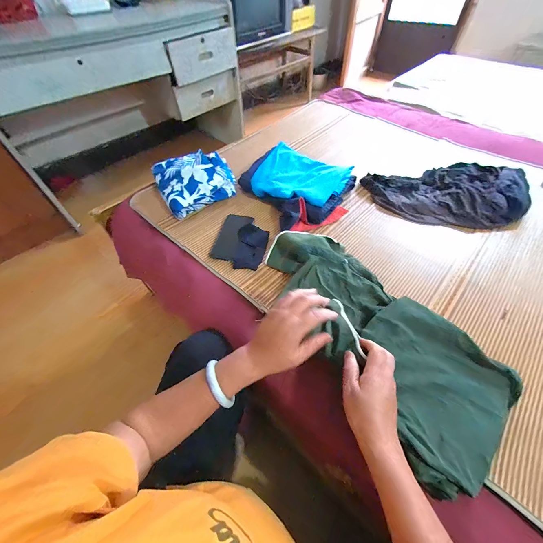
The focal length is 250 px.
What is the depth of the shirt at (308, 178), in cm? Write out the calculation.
Edges: (259, 165), (341, 193)
Physical size ≈ 25.4 cm
Size in the image = √((341 - 259)² + (193 - 165)²) = 87 px
Distance from the camera = focal length · physical size / size in the image = 250 · 25.4 / 87 = 73.0 cm
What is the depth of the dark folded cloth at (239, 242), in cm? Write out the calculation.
Edges: (253, 218), (232, 265)
Physical size ≈ 12.9 cm
Size in the image = √((253 - 232)² + (265 - 218)²) = 51 px
Distance from the camera = focal length · physical size / size in the image = 250 · 12.9 / 51 = 63.2 cm
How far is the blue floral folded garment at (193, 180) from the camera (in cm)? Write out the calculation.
Edges: (160, 195), (228, 164)
Physical size ≈ 22.0 cm
Size in the image = √((228 - 160)² + (195 - 164)²) = 75 px
Distance from the camera = focal length · physical size / size in the image = 250 · 22.0 / 75 = 73.3 cm
